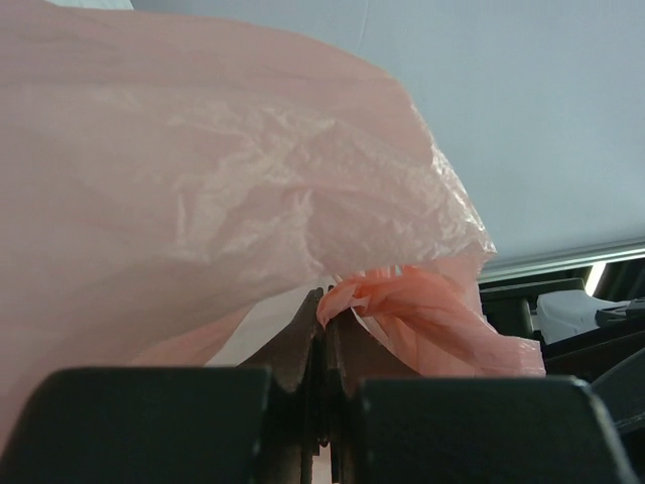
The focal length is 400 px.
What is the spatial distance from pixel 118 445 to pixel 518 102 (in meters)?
0.698

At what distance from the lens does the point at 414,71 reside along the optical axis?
1.877 ft

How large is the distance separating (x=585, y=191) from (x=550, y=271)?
0.588ft

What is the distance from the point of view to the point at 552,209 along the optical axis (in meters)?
0.748

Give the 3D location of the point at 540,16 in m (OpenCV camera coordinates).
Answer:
(0.289, -0.309, 0.532)

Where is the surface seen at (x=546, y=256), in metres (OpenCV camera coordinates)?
(0.459, 0.028, 0.824)

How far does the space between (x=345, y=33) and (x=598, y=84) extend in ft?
1.298

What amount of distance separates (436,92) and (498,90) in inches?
3.72

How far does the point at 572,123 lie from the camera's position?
636mm

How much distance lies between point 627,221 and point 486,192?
318 millimetres

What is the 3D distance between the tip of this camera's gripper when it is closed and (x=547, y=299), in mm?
401

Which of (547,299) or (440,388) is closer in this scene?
(440,388)

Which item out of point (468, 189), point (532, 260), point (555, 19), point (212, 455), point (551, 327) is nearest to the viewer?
point (212, 455)

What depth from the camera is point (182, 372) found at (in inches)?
1.34

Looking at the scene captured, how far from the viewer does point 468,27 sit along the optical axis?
0.537m

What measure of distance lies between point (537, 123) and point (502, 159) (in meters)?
0.076

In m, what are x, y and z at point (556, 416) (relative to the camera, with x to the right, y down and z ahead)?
(0.018, 0.014, 0.031)

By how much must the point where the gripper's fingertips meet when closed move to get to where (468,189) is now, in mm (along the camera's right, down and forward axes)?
(254, -117, 562)

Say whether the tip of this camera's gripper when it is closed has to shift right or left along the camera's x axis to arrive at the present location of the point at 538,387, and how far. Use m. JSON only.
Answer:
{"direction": "right", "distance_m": 0.019}

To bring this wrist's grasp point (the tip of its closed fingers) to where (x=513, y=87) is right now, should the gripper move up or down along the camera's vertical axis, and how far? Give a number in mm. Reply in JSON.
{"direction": "up", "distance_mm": 255}

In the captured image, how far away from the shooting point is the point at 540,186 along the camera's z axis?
714 millimetres

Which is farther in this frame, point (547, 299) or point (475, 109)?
point (475, 109)

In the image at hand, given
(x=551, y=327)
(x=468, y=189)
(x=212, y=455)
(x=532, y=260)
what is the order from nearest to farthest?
(x=212, y=455)
(x=551, y=327)
(x=468, y=189)
(x=532, y=260)

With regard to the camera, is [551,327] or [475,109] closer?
[551,327]

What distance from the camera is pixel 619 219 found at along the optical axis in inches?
30.44

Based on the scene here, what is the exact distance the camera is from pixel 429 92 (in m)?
0.594

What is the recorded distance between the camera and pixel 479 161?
0.676 m
